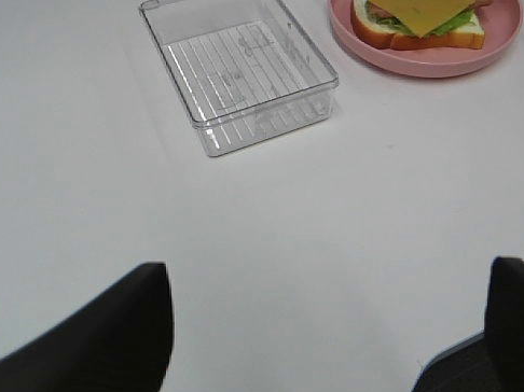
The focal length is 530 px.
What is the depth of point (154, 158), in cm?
46.7
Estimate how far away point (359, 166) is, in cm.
46.6
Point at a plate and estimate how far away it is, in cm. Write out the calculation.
Location: (500, 18)
Edges: (330, 14), (522, 14)
Size in the image = 522 - 330 = 192 px
True size ≈ 20.3 cm
Depth = focal length * true size / size in the image = 530 * 20.3 / 192 = 56.0 cm
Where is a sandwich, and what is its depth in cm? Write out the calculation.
Location: (412, 9)
Edges: (351, 10), (478, 8)
Size in the image = sqrt((478 - 351)^2 + (10 - 8)^2) = 127 px
True size ≈ 13.6 cm
Depth = focal length * true size / size in the image = 530 * 13.6 / 127 = 56.8 cm
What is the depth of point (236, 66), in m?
0.550
